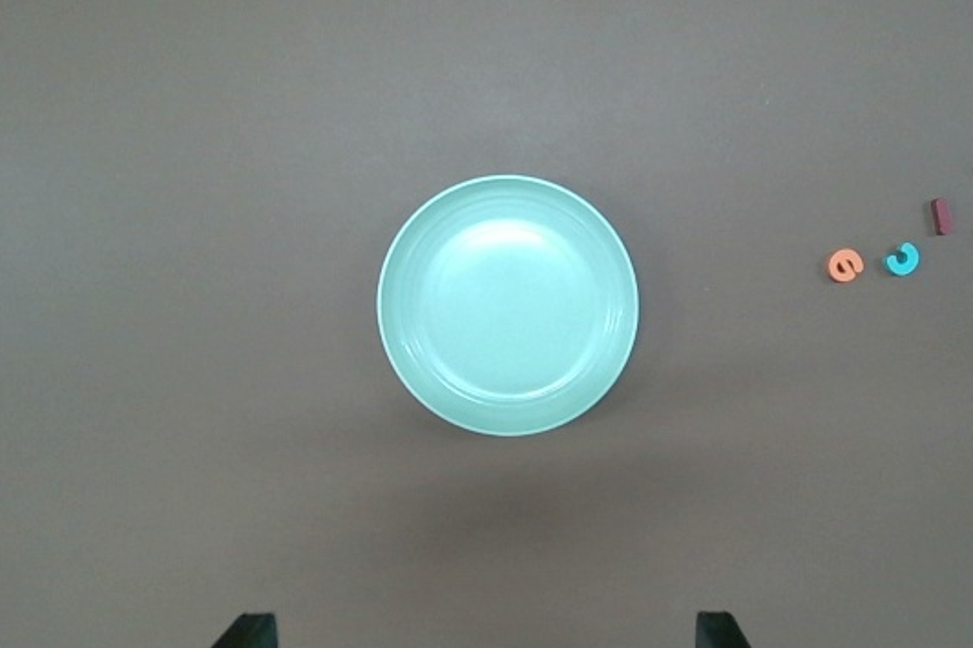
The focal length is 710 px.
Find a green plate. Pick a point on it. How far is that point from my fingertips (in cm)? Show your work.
Where the fingertips would meet: at (488, 627), depth: about 16.4 cm
Green plate: at (510, 283), depth: about 54.9 cm
Ahead = object depth - fingertip depth = 54.9 - 16.4 = 38.5 cm
Right of the fingertips: about -0.7 cm
Down from the fingertips: about -12.1 cm
Total distance = sqrt(ahead^2 + right^2 + down^2) = sqrt(38.5^2 + (-0.7)^2 + (-12.1)^2) = 40.4 cm
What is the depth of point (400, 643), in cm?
60.0
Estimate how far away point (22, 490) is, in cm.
57.6
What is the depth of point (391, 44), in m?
0.53
